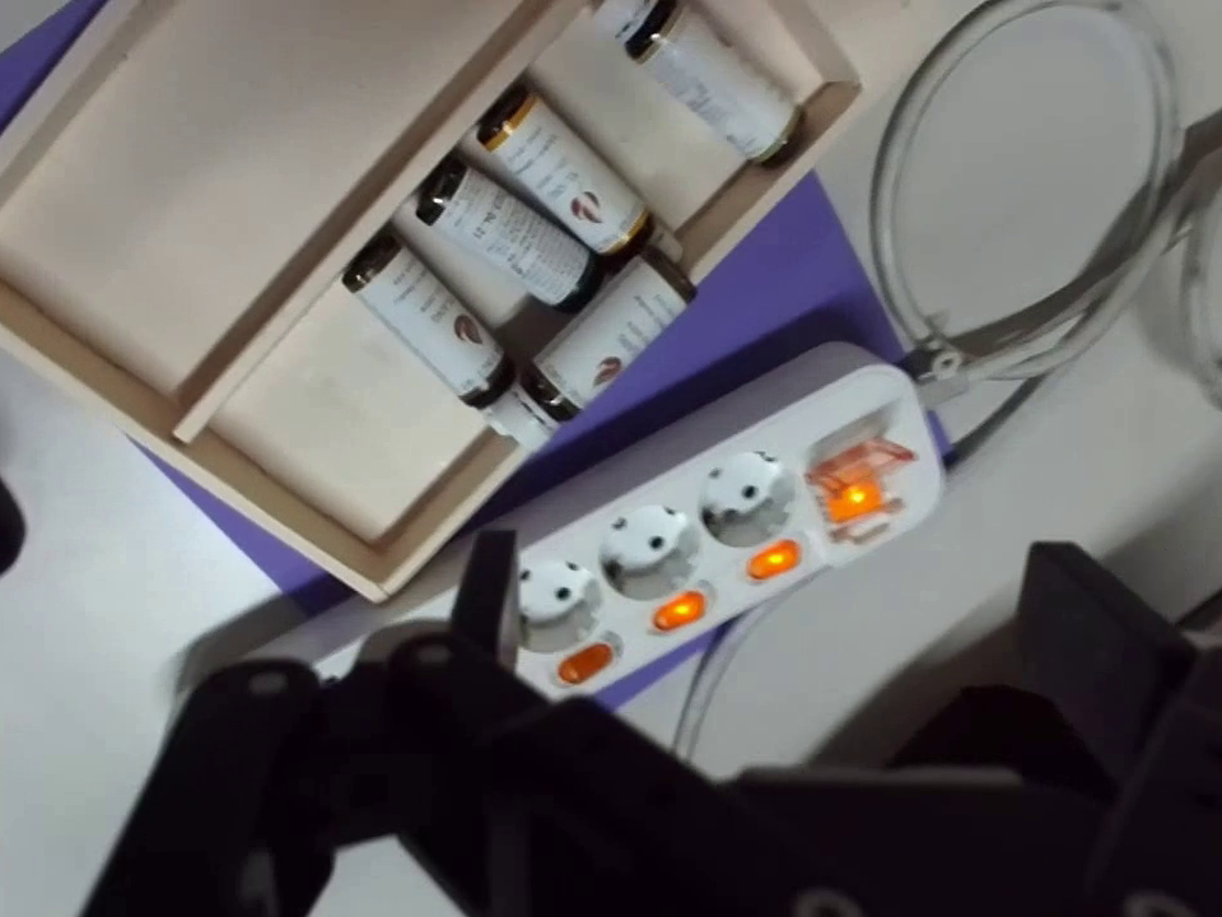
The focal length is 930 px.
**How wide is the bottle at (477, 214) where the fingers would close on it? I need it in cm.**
2.2 cm

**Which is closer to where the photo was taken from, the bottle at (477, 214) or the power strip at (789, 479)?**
The bottle

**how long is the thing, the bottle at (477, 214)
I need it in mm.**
67 mm

